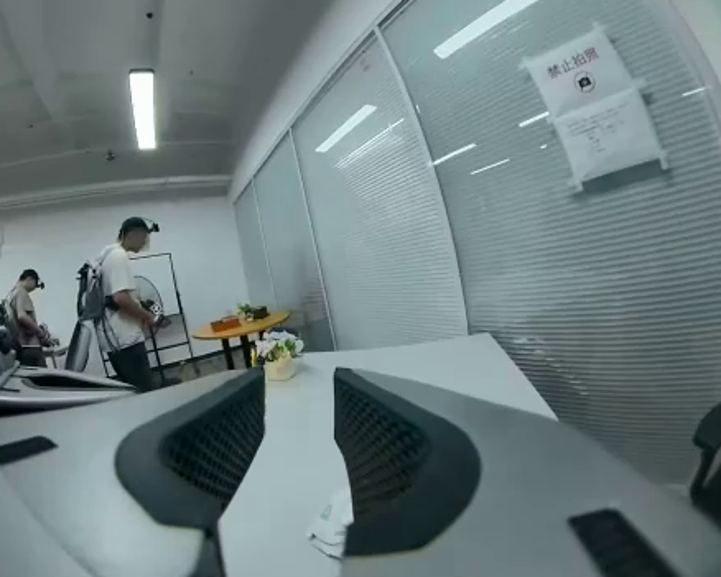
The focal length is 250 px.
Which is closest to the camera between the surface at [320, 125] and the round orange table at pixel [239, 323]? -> The surface at [320, 125].
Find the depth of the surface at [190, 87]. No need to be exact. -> ~2.1 metres.
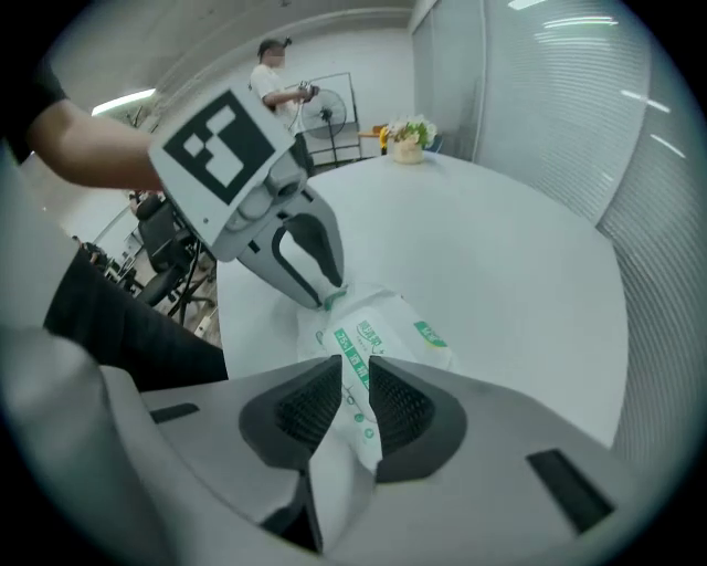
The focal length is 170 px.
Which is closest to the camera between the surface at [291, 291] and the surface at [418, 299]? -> The surface at [291, 291].
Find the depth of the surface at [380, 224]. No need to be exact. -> ~0.3 metres.
